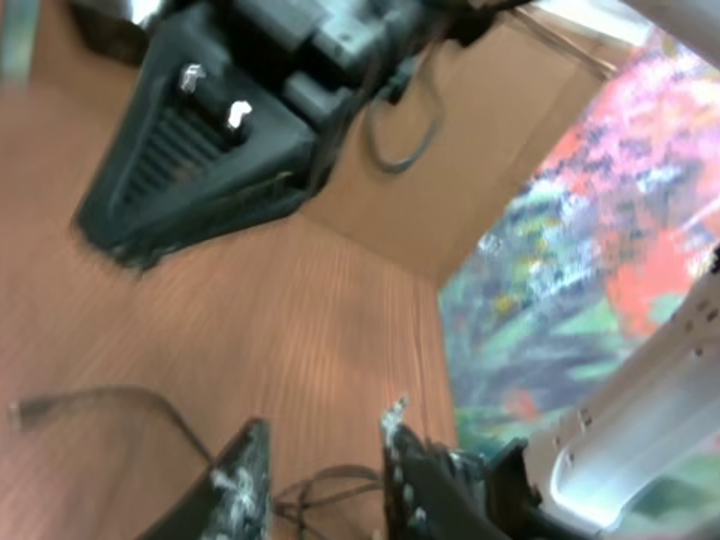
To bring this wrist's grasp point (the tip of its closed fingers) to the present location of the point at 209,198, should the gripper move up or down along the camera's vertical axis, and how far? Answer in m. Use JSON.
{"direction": "up", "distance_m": 0.057}

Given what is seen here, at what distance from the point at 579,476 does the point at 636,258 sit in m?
0.672

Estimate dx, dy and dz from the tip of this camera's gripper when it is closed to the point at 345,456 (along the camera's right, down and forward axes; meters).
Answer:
(-0.010, 0.162, 0.416)

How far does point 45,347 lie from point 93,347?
4.1cm

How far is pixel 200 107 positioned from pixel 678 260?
0.945 metres

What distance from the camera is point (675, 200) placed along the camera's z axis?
82.7 centimetres

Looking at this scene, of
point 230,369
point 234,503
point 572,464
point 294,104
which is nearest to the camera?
point 234,503

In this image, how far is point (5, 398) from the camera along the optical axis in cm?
37.7

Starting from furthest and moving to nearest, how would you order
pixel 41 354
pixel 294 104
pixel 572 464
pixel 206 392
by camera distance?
pixel 206 392 > pixel 41 354 > pixel 572 464 > pixel 294 104

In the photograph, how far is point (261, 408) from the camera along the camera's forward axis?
1.649ft

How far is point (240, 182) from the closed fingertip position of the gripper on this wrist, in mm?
95

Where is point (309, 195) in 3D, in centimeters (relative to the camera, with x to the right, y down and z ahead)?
(-2.1, -3.1, 20.3)

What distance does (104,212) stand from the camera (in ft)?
0.495

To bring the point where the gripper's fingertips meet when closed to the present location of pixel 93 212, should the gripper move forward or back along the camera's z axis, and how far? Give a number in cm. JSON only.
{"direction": "forward", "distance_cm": 5.7}

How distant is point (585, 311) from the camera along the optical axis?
0.950 meters

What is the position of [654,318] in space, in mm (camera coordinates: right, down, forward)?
(556, 92, 944)

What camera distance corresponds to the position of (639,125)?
77.0 centimetres

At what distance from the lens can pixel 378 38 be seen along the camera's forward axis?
18.0cm

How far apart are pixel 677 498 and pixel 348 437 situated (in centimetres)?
107.4

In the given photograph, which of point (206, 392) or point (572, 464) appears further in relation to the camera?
point (206, 392)

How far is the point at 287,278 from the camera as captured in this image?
704 millimetres

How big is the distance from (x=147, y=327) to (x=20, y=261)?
0.482ft

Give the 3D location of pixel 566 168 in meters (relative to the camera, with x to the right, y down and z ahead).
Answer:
(0.337, -0.166, 0.815)

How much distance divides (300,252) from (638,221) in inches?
22.68

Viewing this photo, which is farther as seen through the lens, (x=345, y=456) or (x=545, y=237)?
(x=545, y=237)

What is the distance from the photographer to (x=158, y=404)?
44.4cm
